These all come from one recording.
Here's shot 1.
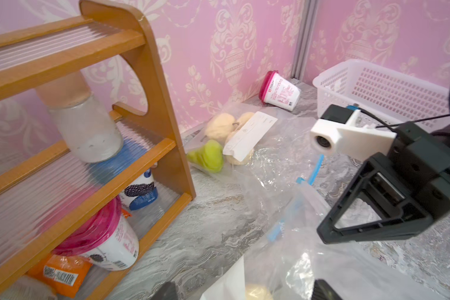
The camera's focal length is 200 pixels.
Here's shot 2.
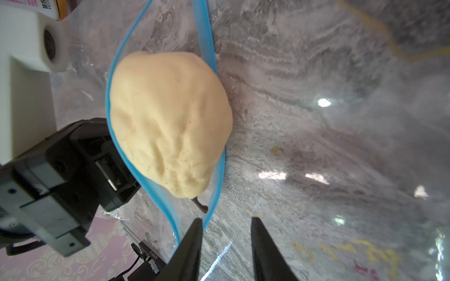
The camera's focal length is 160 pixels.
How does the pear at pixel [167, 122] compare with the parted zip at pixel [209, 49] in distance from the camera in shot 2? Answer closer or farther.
Closer.
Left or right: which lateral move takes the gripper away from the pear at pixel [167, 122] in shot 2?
Right.
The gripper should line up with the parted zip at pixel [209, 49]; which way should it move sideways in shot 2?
Left.
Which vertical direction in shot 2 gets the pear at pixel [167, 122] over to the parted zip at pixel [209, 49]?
Up.
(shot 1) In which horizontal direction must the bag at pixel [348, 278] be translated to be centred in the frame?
Left.
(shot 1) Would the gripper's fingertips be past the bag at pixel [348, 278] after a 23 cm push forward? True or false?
True.
